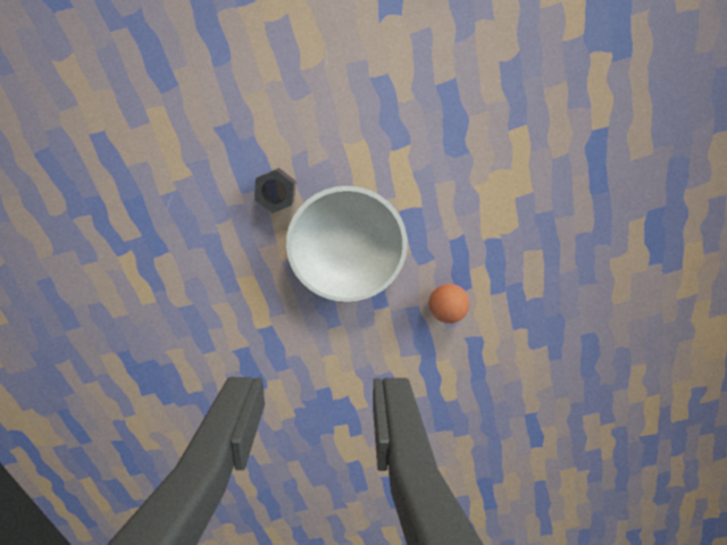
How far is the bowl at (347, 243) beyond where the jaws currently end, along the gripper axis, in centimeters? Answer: 17.5 centimeters
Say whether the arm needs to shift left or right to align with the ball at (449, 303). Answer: right
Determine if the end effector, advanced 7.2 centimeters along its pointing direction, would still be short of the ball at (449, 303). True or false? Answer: true
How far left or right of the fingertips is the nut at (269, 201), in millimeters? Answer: 47 millimeters to the left
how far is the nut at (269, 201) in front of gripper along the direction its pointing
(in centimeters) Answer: 16.9 centimeters
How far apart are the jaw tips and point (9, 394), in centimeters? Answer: 36.7 centimeters
